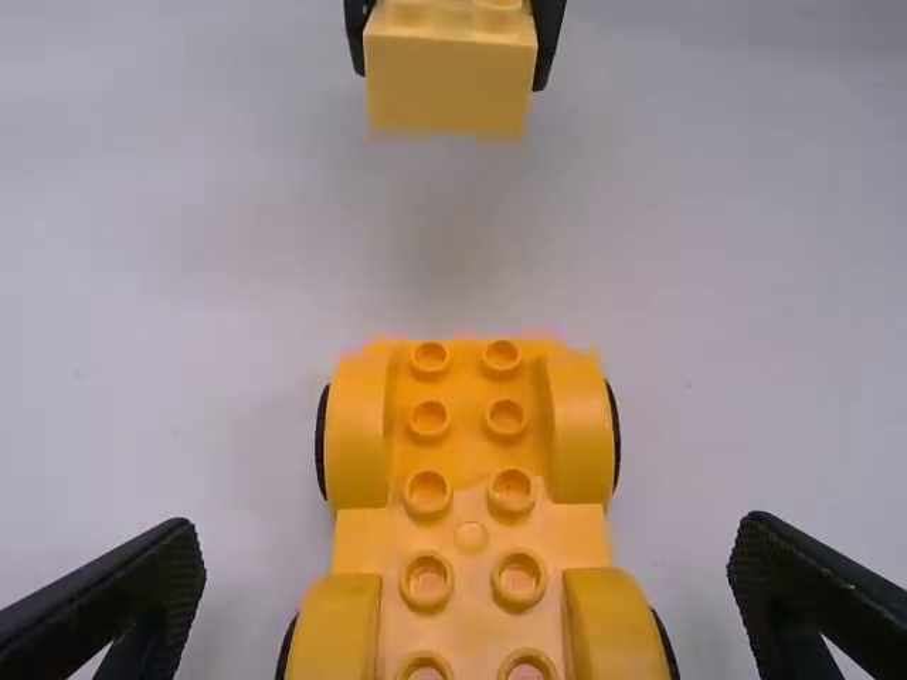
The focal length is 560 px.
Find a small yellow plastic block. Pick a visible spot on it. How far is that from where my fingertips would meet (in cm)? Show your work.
Where the fingertips would meet: pixel (468, 546), depth ≈ 9.5 cm
Small yellow plastic block: pixel (448, 63), depth ≈ 10.2 cm
Ahead = object depth − fingertip depth = 10.2 − 9.5 = 0.7 cm
Right of the fingertips ≈ -0.4 cm
Down from the fingertips ≈ -8.7 cm
Distance = √(ahead² + right² + down²) = √(0.7² + (-0.4)² + (-8.7)²) = 8.7 cm
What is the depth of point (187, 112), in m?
0.240
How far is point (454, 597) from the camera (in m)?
0.096
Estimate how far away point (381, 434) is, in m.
0.107
